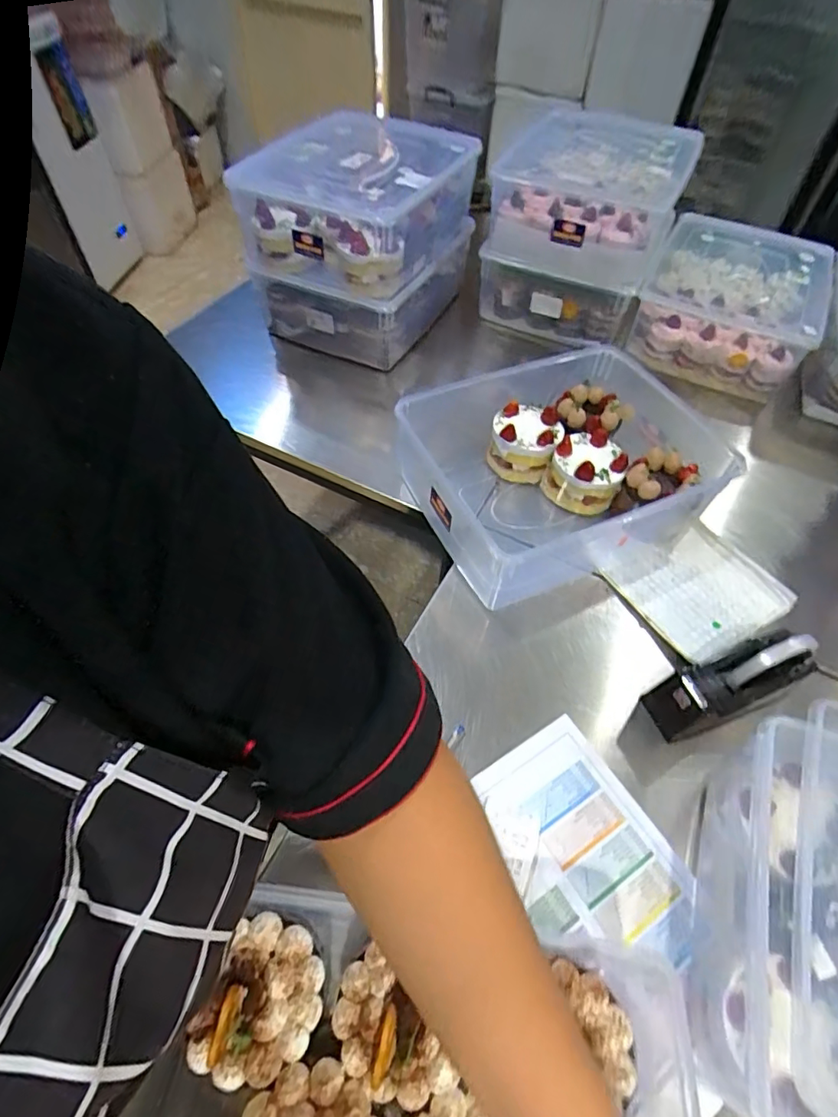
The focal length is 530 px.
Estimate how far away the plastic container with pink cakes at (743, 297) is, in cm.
98.8
